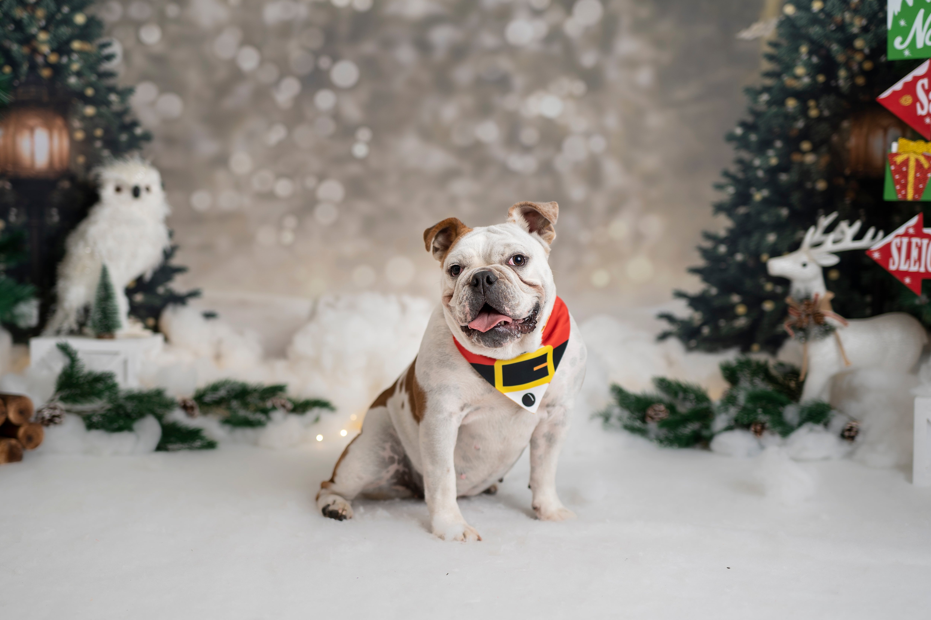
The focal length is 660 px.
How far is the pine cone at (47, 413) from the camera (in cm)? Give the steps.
Edges: (35, 413), (65, 413)
Physical span: about 12.9 cm
Apparent span = 65 - 35 = 30 px
Depth = focal length * physical span / apparent span = 660 * 12.9 / 30 = 283.8 cm
